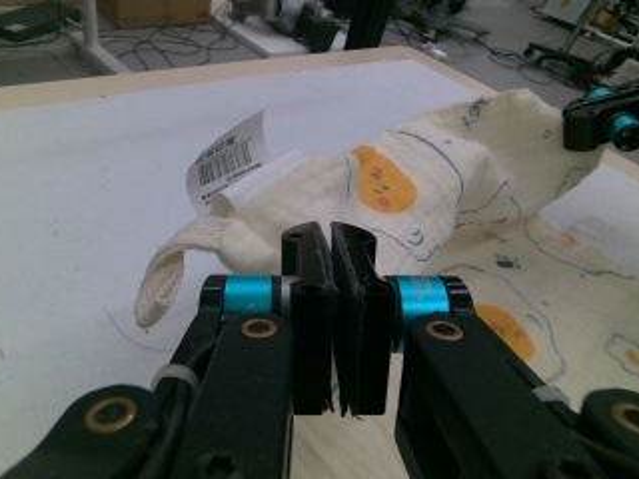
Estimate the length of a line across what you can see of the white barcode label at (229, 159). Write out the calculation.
True size ≈ 4.2 cm
Edge pixels: (188, 195), (263, 132)
Size in the image = sqrt((263 - 188)^2 + (195 - 132)^2) = 98 px
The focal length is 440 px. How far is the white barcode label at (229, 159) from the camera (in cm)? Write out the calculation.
Distance from the camera = focal length * true size / size in the image = 440 * 4.2 / 98 = 18.9 cm
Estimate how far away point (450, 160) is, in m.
0.20
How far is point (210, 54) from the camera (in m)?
2.10
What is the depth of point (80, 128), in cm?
30.0
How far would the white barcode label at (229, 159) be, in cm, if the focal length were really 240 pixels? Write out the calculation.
Distance from the camera = focal length * true size / size in the image = 240 * 4.2 / 98 = 10.3 cm
